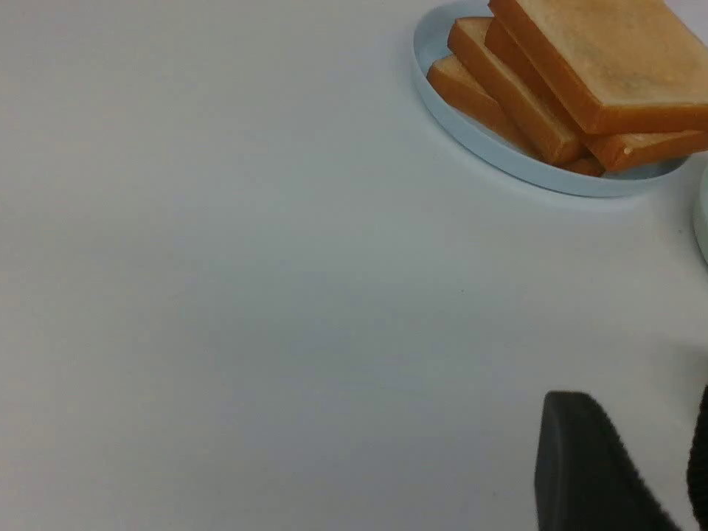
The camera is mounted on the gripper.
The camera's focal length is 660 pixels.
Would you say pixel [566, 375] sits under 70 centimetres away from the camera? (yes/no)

Yes.

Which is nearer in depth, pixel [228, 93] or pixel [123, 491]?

Pixel [123, 491] is the nearer one.

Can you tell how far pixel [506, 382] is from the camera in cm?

Looks like 27.4 centimetres.

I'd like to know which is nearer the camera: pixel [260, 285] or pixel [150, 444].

Pixel [150, 444], it seems.

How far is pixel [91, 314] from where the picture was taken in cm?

Its depth is about 24.9 centimetres.

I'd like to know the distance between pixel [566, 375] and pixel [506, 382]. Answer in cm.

Best guess: 3.1 centimetres.

